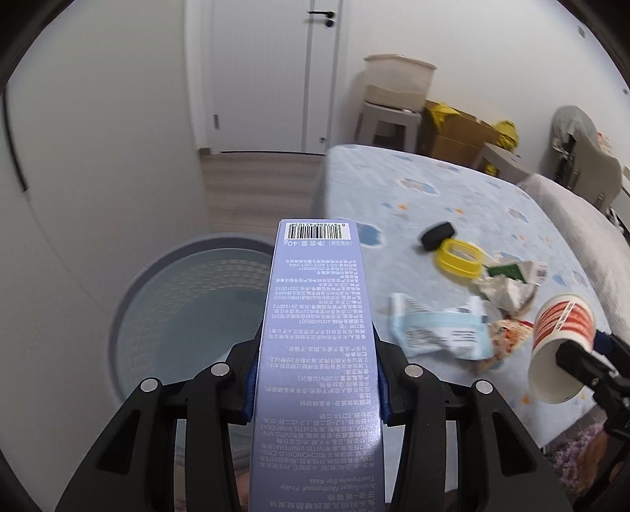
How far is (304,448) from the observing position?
0.204 feet

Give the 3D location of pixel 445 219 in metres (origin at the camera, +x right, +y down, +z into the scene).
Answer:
(0.225, -0.086, 0.374)

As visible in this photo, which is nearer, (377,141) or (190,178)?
(190,178)

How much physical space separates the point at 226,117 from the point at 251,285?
152.5cm

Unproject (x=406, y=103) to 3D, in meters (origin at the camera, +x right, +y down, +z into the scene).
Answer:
(0.445, -0.819, 0.937)

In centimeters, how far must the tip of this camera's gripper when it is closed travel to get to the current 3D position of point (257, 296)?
23.8

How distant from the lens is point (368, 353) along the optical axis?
84mm

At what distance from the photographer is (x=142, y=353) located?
9.33 inches

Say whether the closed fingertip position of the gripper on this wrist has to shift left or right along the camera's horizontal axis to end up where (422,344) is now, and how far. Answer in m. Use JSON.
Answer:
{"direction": "right", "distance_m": 0.102}

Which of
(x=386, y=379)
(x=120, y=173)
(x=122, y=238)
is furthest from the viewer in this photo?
(x=122, y=238)

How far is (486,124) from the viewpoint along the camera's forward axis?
1.027m

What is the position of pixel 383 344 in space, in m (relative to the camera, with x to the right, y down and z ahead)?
(0.027, 0.031, 0.092)

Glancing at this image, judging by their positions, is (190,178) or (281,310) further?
(190,178)

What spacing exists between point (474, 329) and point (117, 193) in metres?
0.618

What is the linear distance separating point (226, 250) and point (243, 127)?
148.0 centimetres

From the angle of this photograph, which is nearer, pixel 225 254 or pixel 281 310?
pixel 281 310

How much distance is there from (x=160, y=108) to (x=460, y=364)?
2.408ft

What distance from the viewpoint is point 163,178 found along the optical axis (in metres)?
0.499

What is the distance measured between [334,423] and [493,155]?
122.8cm

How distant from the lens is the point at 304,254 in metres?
0.115

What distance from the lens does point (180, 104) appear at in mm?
463

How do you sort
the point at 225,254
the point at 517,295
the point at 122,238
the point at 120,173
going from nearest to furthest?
the point at 517,295
the point at 225,254
the point at 120,173
the point at 122,238

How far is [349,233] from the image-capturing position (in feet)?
0.410

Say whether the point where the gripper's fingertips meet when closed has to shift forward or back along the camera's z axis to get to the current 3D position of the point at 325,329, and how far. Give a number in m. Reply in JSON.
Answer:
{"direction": "back", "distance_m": 0.040}

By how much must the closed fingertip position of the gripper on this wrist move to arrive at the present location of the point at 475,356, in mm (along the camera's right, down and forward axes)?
(157, 52, 61)

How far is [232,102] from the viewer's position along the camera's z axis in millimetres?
1238

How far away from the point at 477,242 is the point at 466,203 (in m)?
0.135
